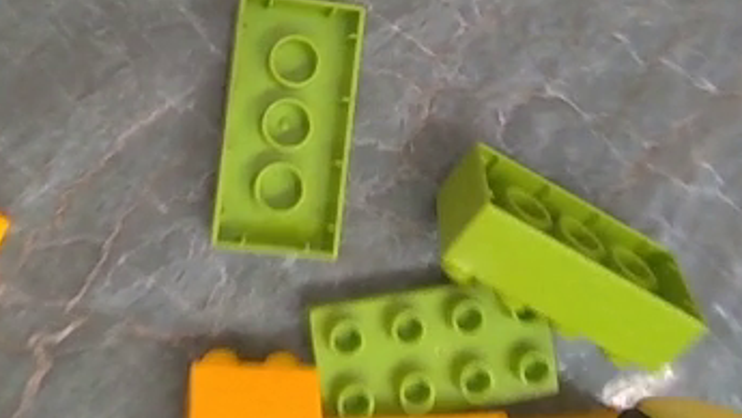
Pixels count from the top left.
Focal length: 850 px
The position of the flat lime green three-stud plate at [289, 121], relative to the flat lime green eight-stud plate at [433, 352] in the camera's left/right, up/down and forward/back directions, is 3.7 centimetres to the left, 5.9 centimetres up and 0.2 centimetres back.
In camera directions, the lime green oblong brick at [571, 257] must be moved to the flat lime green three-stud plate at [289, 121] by 6.5 centimetres to the left, 3.1 centimetres up and 1.8 centimetres forward.
